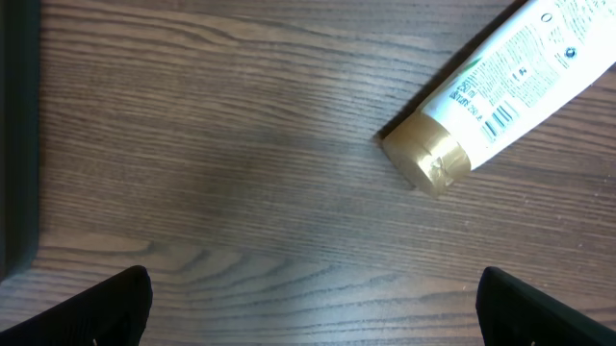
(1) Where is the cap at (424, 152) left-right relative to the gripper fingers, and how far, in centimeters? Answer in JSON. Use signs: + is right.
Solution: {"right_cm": 6.4}
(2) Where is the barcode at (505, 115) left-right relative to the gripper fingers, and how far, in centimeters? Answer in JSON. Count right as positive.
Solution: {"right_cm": 10.9}
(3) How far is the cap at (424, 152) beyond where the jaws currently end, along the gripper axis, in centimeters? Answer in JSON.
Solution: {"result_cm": 8.9}
